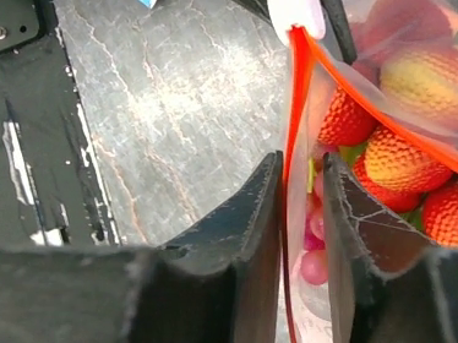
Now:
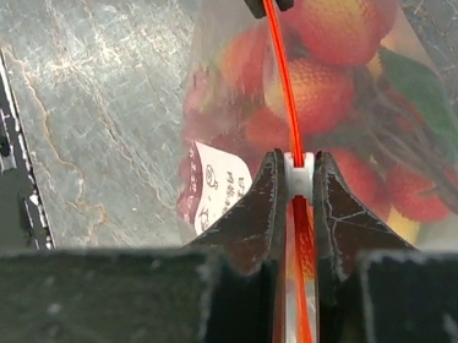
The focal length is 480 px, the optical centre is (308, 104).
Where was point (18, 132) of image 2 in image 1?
[111, 219]
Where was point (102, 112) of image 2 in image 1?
[182, 198]
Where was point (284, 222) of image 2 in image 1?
on the gripper
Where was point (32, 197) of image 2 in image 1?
hidden
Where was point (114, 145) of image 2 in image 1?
hidden
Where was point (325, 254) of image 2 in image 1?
on the gripper
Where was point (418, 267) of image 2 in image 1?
on the gripper
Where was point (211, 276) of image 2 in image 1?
on the gripper
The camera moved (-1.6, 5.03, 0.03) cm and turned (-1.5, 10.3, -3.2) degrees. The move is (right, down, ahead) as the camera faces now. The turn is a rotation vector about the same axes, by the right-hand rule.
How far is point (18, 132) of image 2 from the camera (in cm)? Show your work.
Same point in image 1: (111, 219)
Lens distortion: small
Corrected for the turn = (111, 219) rotated by (1.5, -10.3, 3.2) degrees = (-4, 202)
Shift in y = 202 - 132 = 70 px
Pixels from centre = 202 - 104 = 98 px
Depth = (focal length · move down - pixels from centre · move ahead) / shift = (480 · 5.03 - 98 · 0.03) / 70 = (2414.4 - 2.94) / 70 = 2411.46 / 70 = 34.4 cm
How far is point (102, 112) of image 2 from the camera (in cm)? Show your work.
Same point in image 1: (182, 198)
Lens distortion: small
Corrected for the turn = (182, 198) rotated by (1.5, -10.3, 3.2) degrees = (80, 181)
Shift in y = 181 - 112 = 69 px
Pixels from centre = 181 - 104 = 77 px
Depth = (focal length · move down - pixels from centre · move ahead) / shift = (480 · 5.03 - 77 · 0.03) / 69 = (2414.4 - 2.31) / 69 = 2412.09 / 69 = 35.0 cm
